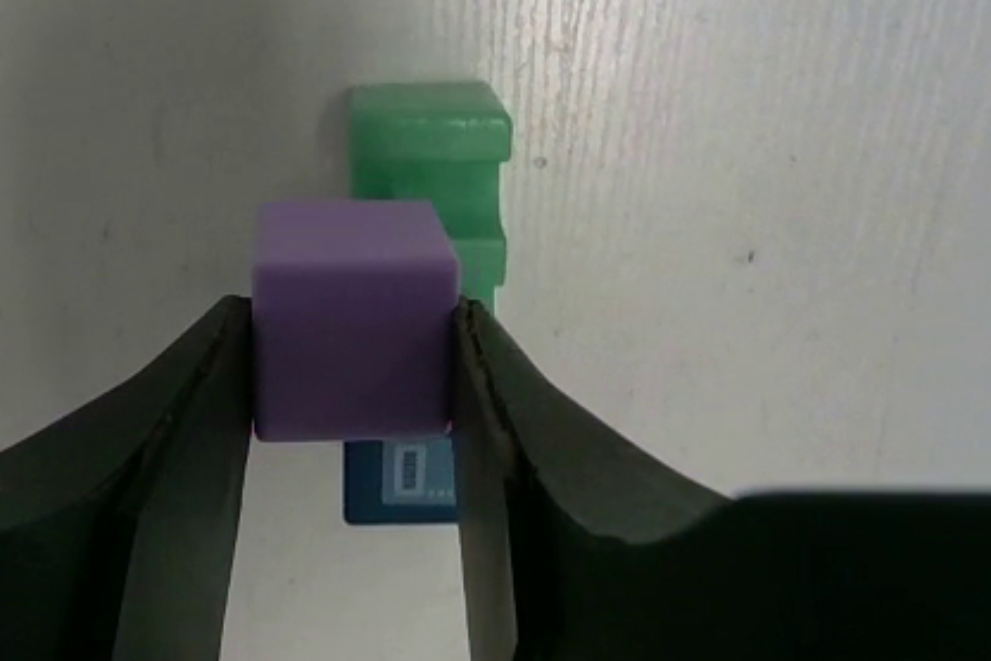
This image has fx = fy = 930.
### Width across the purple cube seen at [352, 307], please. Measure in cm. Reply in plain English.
Width-wise, the purple cube seen at [352, 307] comes in at 2.9 centimetres.

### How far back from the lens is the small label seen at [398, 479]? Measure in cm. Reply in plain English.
The camera is separated from the small label seen at [398, 479] by 19.3 centimetres.

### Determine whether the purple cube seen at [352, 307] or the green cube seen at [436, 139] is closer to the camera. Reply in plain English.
When the purple cube seen at [352, 307] and the green cube seen at [436, 139] are compared by distance to the camera, the closer is the purple cube.

